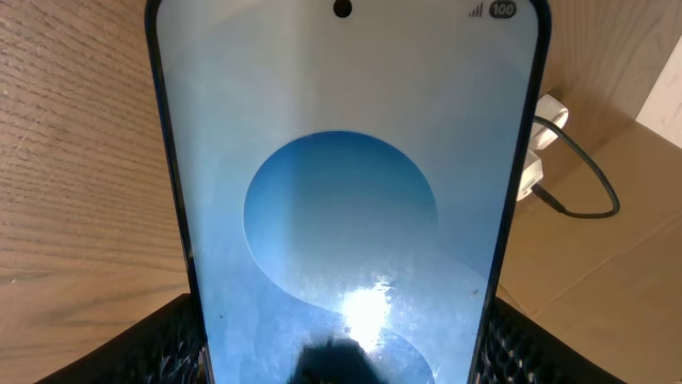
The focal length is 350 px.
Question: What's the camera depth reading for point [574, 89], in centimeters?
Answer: 39.4 centimetres

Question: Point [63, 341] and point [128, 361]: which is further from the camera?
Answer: point [63, 341]

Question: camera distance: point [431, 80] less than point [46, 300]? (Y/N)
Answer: Y

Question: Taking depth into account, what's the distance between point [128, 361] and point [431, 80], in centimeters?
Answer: 7.7 centimetres

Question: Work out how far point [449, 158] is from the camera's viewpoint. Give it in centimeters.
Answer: 7.3 centimetres

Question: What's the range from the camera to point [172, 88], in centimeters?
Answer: 7.1 centimetres

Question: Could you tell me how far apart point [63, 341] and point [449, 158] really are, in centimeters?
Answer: 29.6 centimetres

